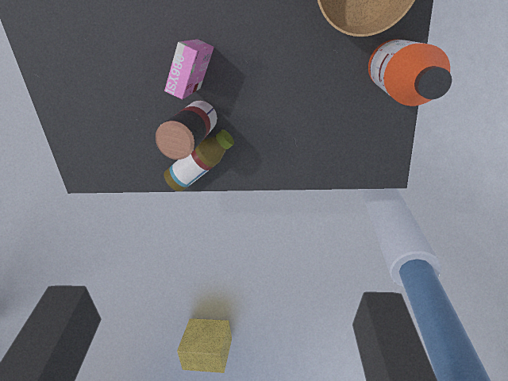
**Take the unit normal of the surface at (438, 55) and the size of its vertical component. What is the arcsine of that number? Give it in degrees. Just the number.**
30

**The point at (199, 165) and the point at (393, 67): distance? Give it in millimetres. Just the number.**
313

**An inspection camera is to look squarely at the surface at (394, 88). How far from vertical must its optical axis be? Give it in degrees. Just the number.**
60

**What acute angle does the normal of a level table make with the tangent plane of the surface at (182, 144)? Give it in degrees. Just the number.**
90

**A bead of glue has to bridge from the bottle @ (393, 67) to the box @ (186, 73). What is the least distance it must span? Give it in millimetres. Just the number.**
230

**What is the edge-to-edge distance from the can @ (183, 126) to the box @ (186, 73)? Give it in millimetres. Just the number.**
18

